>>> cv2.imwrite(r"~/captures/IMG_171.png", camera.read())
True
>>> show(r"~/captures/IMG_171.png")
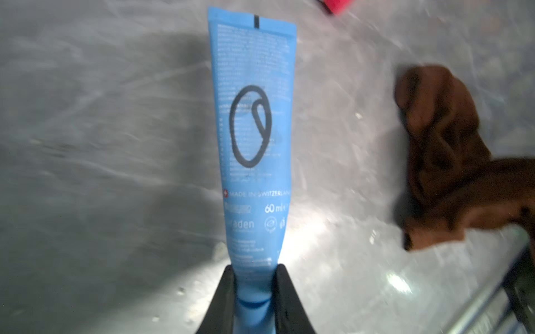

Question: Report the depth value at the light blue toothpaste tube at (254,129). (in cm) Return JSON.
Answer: {"value_cm": 8}

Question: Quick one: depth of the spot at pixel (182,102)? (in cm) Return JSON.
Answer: {"value_cm": 14}

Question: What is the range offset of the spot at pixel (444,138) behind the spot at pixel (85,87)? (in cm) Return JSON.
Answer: {"value_cm": 8}

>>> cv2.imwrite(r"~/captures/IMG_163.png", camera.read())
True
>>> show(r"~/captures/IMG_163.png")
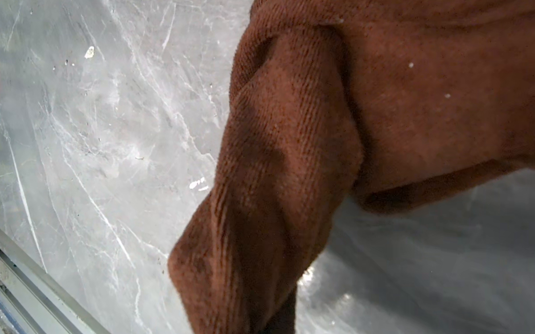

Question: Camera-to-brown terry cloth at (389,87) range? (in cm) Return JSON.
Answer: {"value_cm": 11}

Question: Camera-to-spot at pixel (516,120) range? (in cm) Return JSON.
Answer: {"value_cm": 10}

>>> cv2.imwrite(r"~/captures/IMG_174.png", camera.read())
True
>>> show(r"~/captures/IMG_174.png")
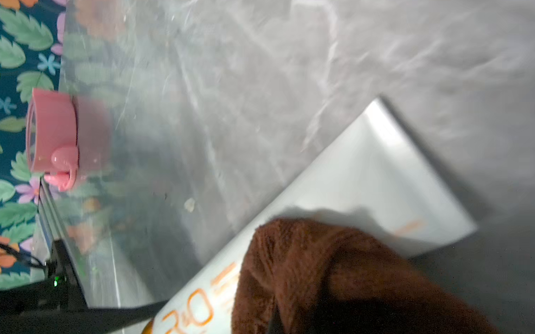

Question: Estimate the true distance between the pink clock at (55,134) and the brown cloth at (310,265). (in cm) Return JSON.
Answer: {"value_cm": 45}

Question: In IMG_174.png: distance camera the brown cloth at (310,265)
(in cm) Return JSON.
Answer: {"value_cm": 8}

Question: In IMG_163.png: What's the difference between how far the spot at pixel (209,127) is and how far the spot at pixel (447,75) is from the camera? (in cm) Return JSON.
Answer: {"value_cm": 7}

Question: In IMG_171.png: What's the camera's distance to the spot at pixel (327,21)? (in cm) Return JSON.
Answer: {"value_cm": 19}

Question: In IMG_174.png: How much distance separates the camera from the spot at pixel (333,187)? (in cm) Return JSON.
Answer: {"value_cm": 10}

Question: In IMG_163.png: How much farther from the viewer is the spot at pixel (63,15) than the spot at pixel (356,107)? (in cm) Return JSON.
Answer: {"value_cm": 13}

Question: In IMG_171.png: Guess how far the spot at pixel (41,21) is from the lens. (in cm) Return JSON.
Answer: {"value_cm": 12}

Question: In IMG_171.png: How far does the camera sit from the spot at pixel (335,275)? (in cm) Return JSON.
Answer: {"value_cm": 17}

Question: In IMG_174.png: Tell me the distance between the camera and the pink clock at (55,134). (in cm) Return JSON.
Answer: {"value_cm": 38}

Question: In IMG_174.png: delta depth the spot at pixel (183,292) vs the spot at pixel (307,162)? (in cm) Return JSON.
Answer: {"value_cm": 3}

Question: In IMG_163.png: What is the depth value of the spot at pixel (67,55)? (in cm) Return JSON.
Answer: {"value_cm": 24}

